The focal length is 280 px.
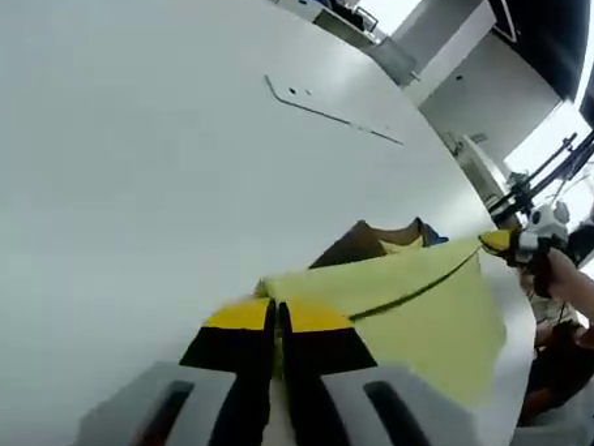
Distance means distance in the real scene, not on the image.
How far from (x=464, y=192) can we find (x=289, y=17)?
67.2cm

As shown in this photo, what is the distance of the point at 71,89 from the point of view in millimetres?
130

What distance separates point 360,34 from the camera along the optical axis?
2.125 metres

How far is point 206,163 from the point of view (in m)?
0.177

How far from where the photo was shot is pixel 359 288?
0.165 meters

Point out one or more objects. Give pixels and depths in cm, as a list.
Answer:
- white table [78, 140]: 12.2 cm
- yellow-green garment [419, 301]: 19.3 cm

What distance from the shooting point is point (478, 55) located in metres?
3.399

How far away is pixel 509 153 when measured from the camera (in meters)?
3.373

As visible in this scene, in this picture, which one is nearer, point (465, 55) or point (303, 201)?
point (303, 201)

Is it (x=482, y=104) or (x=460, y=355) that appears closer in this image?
(x=460, y=355)

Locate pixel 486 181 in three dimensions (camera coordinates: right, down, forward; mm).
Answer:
(1564, -274, 1858)

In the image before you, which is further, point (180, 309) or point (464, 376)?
point (464, 376)

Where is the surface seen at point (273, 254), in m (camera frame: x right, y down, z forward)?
(-0.014, 0.020, 0.171)

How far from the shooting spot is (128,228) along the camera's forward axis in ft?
0.401

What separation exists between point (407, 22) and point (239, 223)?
5244 millimetres

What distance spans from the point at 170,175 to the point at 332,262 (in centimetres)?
12.0

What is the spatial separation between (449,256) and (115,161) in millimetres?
322

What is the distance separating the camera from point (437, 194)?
43.5cm
